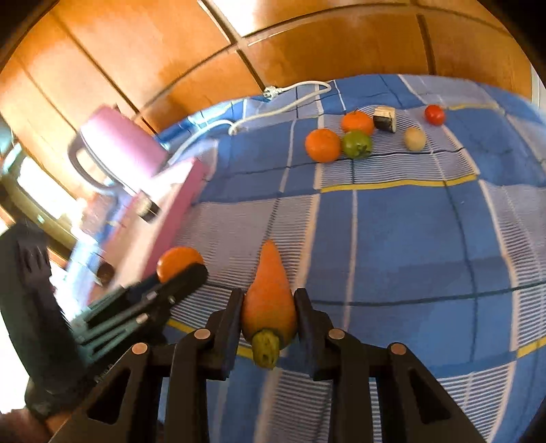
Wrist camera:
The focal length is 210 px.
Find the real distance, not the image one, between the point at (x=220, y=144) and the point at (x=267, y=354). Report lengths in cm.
around 31.3 cm

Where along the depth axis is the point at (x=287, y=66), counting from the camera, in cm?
around 32.9 cm

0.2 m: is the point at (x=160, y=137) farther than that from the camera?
yes

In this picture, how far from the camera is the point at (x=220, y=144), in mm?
around 310 mm

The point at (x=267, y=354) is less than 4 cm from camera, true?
no

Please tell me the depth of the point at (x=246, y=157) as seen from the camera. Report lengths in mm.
around 277 mm

